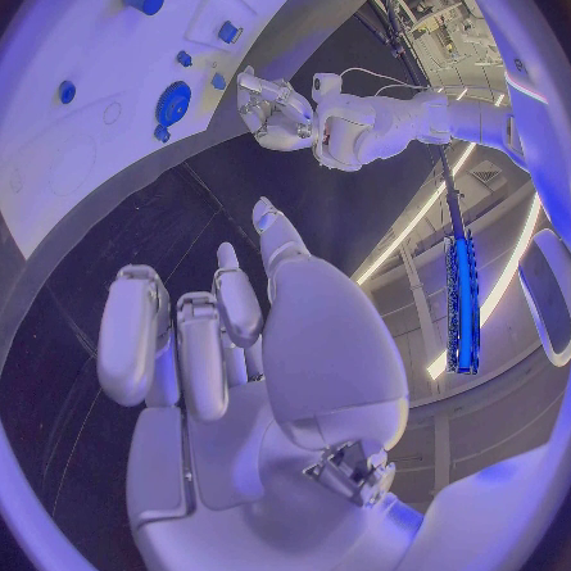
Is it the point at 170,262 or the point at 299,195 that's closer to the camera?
The point at 170,262.
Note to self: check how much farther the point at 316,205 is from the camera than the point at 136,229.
52.9 centimeters.
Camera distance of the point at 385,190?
107.9 centimeters.
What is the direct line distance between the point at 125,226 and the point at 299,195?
94.1 centimeters.
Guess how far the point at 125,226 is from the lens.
50.3 centimeters.
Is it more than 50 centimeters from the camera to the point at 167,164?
No.
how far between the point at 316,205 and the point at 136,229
100.8 centimeters.
